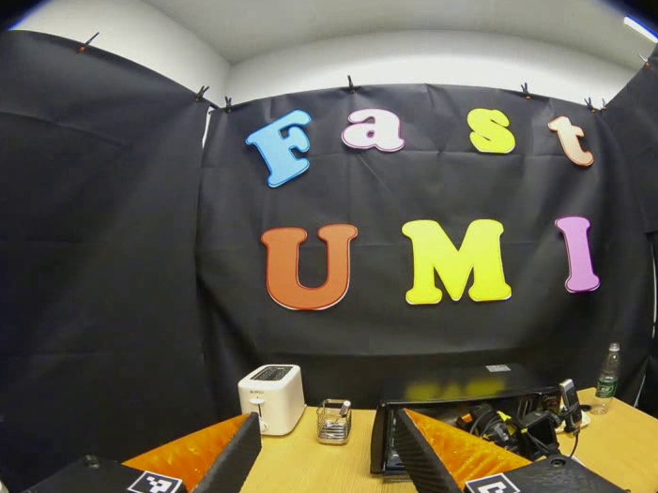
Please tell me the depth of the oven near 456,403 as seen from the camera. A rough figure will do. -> The depth is 36 centimeters.
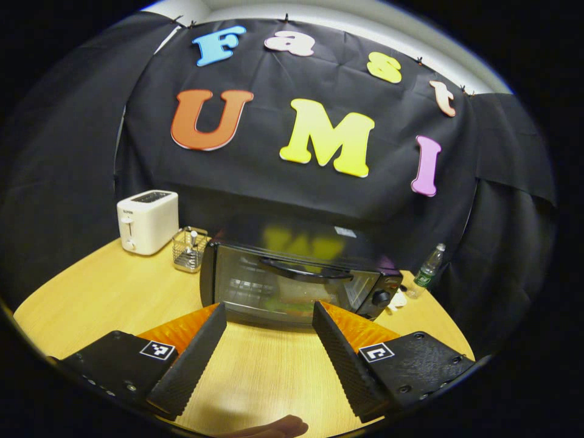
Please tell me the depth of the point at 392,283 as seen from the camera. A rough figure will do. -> The depth is 27 centimeters.
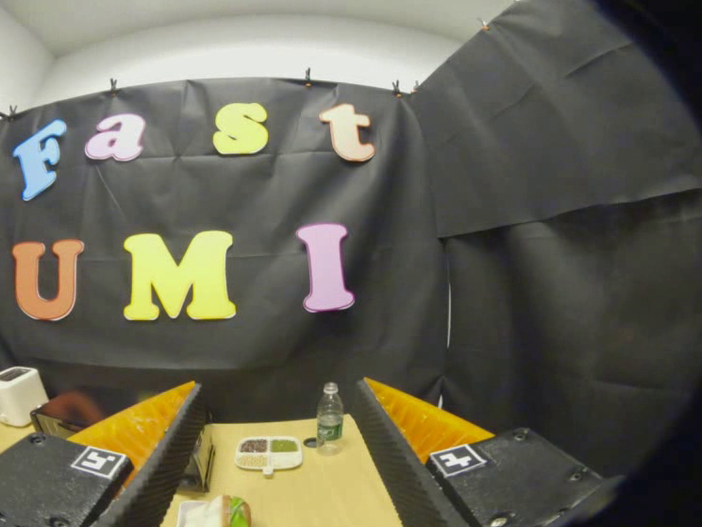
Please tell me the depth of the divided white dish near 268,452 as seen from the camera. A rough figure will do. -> The depth is 58 centimeters.
